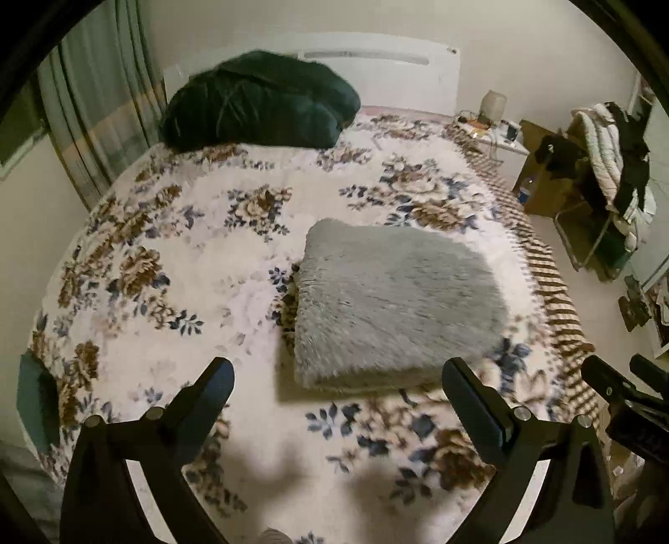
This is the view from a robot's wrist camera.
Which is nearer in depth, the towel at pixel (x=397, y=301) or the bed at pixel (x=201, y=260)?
the towel
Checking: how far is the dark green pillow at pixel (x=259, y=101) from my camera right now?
764 millimeters
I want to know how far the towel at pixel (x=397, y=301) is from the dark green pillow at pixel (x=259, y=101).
931 millimeters
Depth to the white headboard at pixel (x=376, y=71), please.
1033 millimeters
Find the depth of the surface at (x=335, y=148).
839 millimeters
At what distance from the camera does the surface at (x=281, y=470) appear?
310 millimeters
